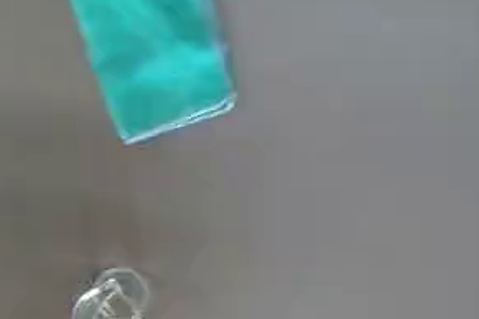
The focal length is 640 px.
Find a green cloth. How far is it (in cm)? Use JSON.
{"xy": [145, 13], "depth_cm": 53.9}
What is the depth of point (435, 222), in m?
0.57
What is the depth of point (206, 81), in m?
0.55
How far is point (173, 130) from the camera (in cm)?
57.1
